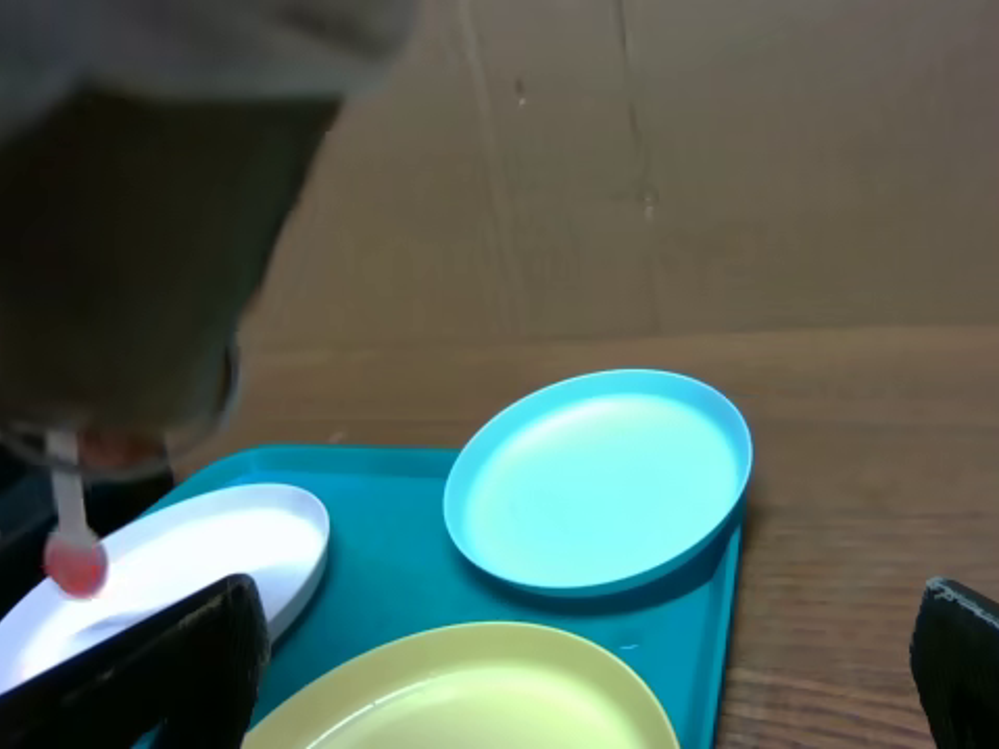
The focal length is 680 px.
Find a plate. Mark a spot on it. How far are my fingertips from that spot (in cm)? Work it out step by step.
Where the fingertips would meet: pixel (584, 619), depth ≈ 9.5 cm
Plate: pixel (251, 528), depth ≈ 44.0 cm
Ahead = object depth - fingertip depth = 44.0 - 9.5 = 34.5 cm
Right of the fingertips ≈ -21.9 cm
Down from the fingertips ≈ 6.8 cm
Straight-line distance = √(ahead² + right² + down²) = √(34.5² + (-21.9)² + 6.8²) = 41.4 cm
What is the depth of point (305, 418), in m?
0.616
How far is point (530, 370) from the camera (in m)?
0.628
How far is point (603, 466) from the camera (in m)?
0.432
